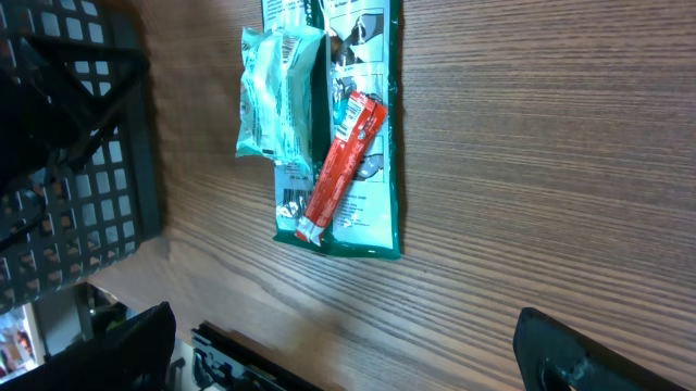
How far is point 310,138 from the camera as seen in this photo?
319 millimetres

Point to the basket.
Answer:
(77,178)

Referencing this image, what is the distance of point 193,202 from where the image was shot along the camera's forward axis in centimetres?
46.9

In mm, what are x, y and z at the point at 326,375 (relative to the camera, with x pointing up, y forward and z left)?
(-206, 399, 20)

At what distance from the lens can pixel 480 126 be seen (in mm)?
253

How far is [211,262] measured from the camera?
475 millimetres

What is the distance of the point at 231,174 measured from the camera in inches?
16.26

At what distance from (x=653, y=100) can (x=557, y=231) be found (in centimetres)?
9.4

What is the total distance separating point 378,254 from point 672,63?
230 mm

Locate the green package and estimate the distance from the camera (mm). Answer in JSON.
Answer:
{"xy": [376, 223], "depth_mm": 305}

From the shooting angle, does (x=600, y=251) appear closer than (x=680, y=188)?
No

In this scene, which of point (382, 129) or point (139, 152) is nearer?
point (382, 129)

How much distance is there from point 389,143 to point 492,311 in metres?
0.155

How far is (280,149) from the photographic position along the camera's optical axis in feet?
1.026

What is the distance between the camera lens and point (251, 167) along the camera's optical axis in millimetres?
392

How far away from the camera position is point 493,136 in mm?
250

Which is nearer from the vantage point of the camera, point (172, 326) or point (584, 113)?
point (172, 326)

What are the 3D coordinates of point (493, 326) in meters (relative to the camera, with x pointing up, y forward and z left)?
(-0.105, 0.280, -0.119)

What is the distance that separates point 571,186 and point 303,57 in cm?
21.8
